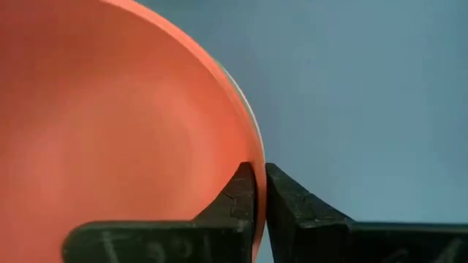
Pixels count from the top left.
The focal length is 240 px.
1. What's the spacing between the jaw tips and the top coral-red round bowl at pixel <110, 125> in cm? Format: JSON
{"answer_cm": 7.9}
